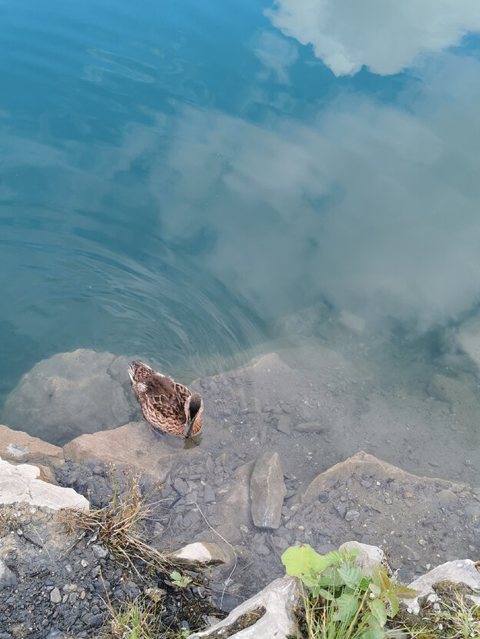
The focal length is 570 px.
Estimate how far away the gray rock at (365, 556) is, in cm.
334.7
